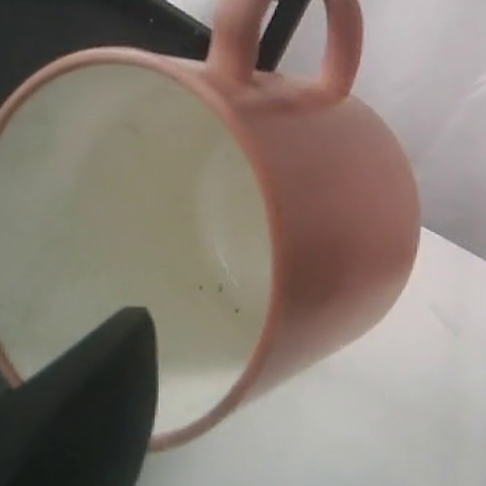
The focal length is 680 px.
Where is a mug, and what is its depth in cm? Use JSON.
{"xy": [111, 193], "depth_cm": 17.2}
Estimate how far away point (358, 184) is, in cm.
16.4
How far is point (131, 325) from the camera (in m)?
0.103
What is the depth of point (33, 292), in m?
0.161
